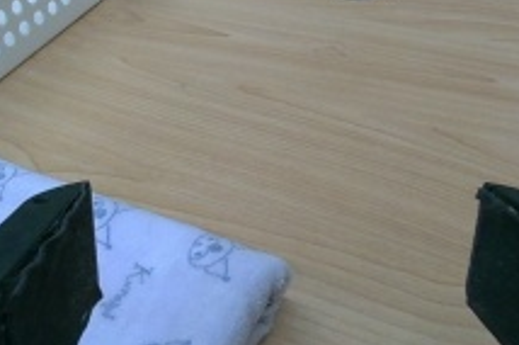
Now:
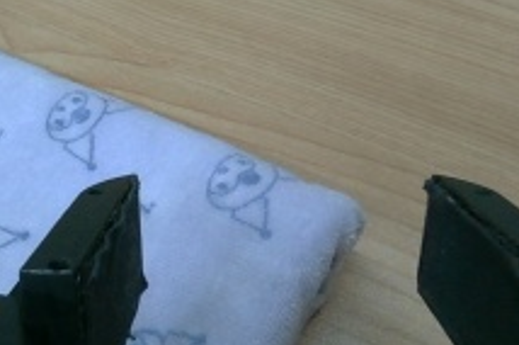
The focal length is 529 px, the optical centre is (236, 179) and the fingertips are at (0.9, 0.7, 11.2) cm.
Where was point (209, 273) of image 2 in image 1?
[190, 304]
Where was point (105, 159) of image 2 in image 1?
[117, 241]
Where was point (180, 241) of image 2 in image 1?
[171, 288]
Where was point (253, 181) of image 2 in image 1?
[218, 249]
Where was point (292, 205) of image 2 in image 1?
[242, 261]
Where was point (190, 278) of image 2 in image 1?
[178, 308]
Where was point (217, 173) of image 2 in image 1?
[194, 246]
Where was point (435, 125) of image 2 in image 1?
[342, 214]
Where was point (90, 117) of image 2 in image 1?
[106, 214]
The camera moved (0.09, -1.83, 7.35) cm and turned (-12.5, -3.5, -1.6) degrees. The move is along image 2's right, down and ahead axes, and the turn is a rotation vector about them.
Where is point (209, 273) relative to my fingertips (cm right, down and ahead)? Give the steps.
Same point in image 1: (190, 304)
Lens distortion: small
Without the rotation = (190, 304) rotated by (12.5, 3.5, 1.6) degrees = (222, 185)
Disparity in y = 185 - 273 = -88 px
Pixels from centre = 185 - 179 = 6 px
Depth = (focal length * move down - pixels from centre * move ahead) / disparity = (529 * (-1.83) - 6 * 7.35) / (-88) = (-968.07 - 44.1) / (-88) = -1012.17 / (-88) = 11.5 cm
Right of the camera = (x - centre x) * depth / focal length = (209 - 236) * 11.5 / 529 = -0.6 cm
Down from the camera = (y - centre y) * depth / focal length = (273 - 179) * 11.5 / 529 = 2.0 cm
Offset = (right, down, depth) - fingertips = (-0.6, 2.0, 11.5) - (0.9, 0.7, 11.2) = (-1.5, 1.3, 0.3) cm
Between the fingers? maybe
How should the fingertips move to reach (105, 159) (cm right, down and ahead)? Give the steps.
Same point in image 1: (117, 241)
Lens distortion: small
Without the rotation = (117, 241) rotated by (12.5, 3.5, 1.6) degrees = (151, 122)
Disparity in x = 151 - 105 = 46 px
Pixels from centre = 151 - 236 = -85 px
Depth = (focal length * move right - pixels from centre * move ahead) / disparity = (529 * 0.09 - (-85) * 7.35) / 46 = (47.61 - (-624.75)) / 46 = 672.36 / 46 = 14.6 cm
Right of the camera = (x - centre x) * depth / focal length = (105 - 236) * 14.6 / 529 = -3.6 cm
Down from the camera = (y - centre y) * depth / focal length = (159 - 179) * 14.6 / 529 = -0.6 cm
Offset = (right, down, depth) - fingertips = (-3.6, -0.6, 14.6) - (0.9, 0.7, 11.2) = (-4.5, -1.3, 3.4) cm
Between the fingers? no
